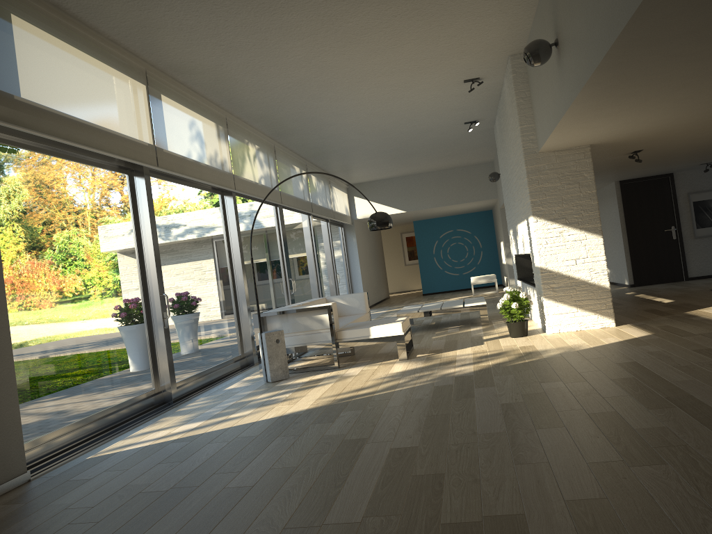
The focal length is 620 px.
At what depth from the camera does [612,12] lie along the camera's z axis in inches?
126

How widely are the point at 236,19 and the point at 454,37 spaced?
7.12 ft

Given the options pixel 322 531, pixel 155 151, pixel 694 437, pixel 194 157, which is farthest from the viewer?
pixel 194 157

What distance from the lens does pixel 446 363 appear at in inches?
220

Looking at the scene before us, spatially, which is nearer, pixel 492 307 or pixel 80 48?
pixel 80 48

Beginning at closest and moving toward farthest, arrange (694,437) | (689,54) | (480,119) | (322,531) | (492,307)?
(322,531)
(694,437)
(689,54)
(480,119)
(492,307)

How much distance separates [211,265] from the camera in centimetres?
674

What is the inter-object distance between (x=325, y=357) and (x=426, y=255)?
442 inches

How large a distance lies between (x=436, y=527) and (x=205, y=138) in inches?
211

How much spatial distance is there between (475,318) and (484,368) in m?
4.40

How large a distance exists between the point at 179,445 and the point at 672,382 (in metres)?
3.09

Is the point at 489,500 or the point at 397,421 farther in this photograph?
the point at 397,421

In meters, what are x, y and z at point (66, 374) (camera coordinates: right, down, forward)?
(-2.01, 0.80, 4.29)

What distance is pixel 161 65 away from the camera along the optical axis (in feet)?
18.6

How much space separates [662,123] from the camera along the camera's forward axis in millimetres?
5877

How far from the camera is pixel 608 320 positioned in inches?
257

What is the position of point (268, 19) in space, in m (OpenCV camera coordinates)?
(-0.71, -1.93, 4.99)

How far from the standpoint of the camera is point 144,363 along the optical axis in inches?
209

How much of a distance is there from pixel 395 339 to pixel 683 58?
3.53 metres

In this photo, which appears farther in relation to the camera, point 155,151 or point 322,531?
point 155,151

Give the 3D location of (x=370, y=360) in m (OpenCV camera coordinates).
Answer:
(0.16, 1.06, 6.44)

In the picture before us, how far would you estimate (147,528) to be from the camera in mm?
2535

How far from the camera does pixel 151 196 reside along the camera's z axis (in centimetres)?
556
